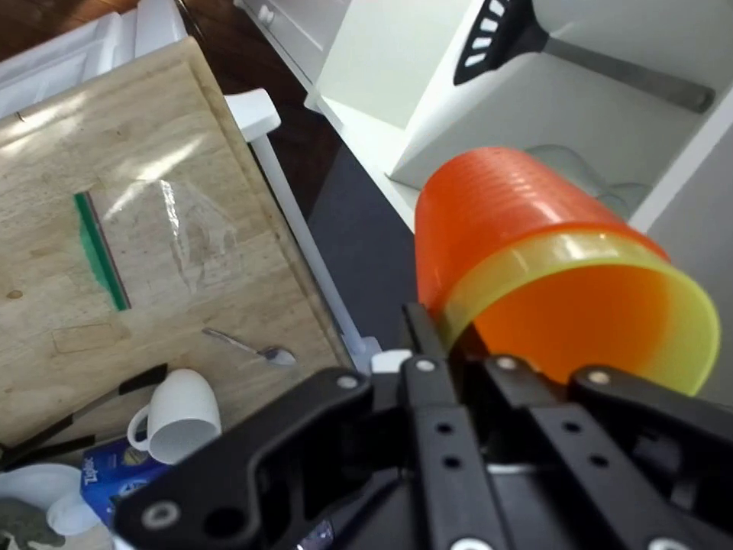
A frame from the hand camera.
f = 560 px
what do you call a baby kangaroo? A baby kangaroo is called a joey.
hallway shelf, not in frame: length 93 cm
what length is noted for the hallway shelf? The hallway shelf is noted as 93 cm long.
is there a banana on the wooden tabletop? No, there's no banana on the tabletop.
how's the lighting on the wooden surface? Bright, with some glare.
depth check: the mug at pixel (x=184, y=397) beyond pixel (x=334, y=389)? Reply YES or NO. YES.
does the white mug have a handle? Yes, the white mug has a handle.
